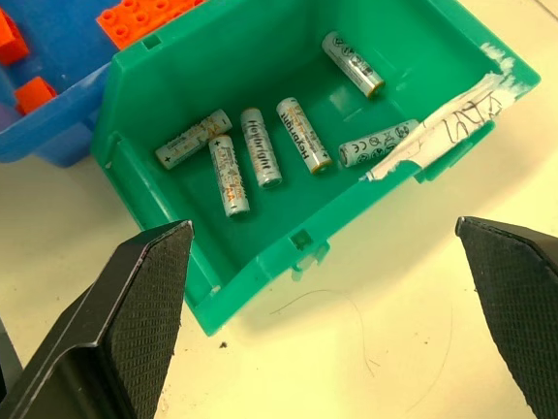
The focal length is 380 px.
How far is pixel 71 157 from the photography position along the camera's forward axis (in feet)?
0.759

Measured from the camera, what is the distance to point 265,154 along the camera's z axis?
9.13 inches

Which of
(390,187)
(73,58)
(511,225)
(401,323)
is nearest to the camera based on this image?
(511,225)

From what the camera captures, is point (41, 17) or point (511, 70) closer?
point (511, 70)

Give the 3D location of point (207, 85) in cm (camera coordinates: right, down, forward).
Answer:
(-4.1, -7.2, 22.0)

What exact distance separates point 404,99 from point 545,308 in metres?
0.194

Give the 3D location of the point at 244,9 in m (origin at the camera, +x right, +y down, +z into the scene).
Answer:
(-0.018, -0.102, 0.192)

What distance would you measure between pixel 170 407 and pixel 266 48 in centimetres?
20.9

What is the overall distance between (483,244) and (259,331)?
0.146 m

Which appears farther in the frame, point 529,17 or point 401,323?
point 529,17

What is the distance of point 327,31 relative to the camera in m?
0.251

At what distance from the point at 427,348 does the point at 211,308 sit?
4.73 inches

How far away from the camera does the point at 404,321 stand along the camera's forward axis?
210mm

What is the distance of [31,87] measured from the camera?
0.782 ft

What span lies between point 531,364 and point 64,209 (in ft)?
0.797

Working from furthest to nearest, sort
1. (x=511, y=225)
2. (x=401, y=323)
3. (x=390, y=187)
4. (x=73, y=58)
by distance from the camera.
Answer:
(x=73, y=58), (x=401, y=323), (x=390, y=187), (x=511, y=225)

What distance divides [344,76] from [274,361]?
0.186 meters

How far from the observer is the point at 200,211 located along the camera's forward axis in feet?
0.749

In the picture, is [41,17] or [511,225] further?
[41,17]

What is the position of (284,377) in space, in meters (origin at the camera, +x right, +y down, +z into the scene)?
(0.003, 0.089, 0.203)

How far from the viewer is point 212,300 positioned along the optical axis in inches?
6.44

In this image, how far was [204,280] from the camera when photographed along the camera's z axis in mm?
186

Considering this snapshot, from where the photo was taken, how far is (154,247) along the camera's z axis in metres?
0.076
